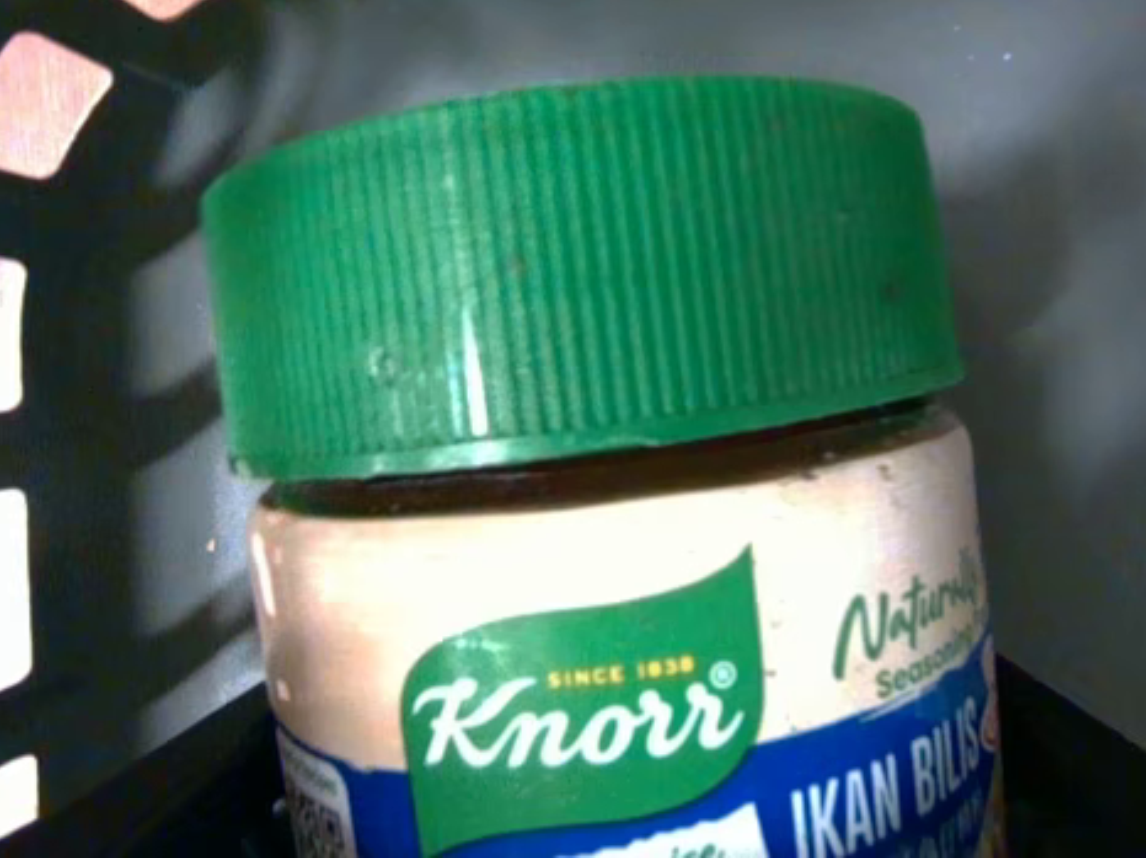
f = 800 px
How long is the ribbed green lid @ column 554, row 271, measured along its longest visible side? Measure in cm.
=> ~6.3 cm
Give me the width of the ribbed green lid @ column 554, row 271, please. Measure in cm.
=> ~2.5 cm
